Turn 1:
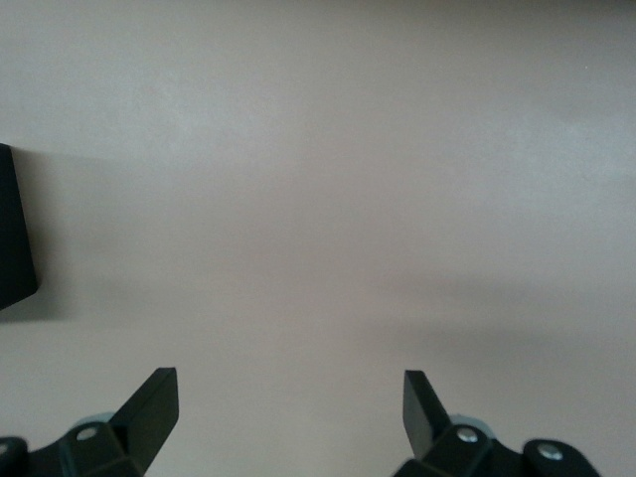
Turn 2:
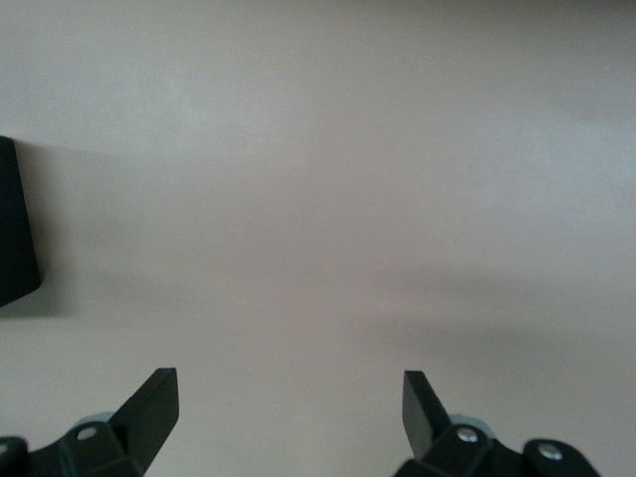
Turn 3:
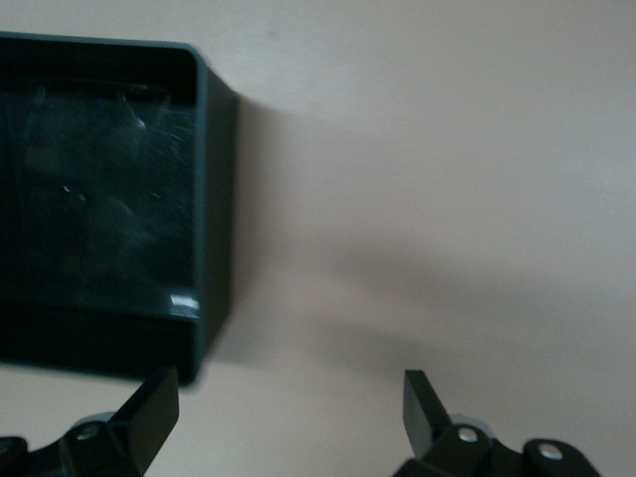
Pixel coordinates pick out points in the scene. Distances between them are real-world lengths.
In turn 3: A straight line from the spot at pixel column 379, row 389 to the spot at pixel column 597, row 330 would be 21.2 centimeters long.
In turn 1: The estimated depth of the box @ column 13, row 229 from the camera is 53.3 centimeters.
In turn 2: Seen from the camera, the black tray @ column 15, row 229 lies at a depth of 52.2 centimeters.
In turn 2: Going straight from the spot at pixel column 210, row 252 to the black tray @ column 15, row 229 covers 26.4 centimeters.
